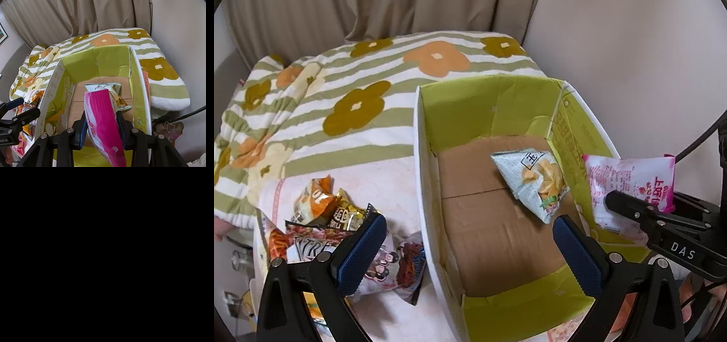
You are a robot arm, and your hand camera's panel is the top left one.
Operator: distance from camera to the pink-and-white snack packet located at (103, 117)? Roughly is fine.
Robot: 0.08 meters
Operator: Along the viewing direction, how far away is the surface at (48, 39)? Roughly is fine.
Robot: 1.20 meters
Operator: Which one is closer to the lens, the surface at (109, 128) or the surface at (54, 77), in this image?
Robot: the surface at (109, 128)
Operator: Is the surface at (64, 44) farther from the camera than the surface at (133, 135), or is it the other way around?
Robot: the surface at (64, 44)
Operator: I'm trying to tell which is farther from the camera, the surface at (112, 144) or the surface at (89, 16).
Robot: the surface at (89, 16)
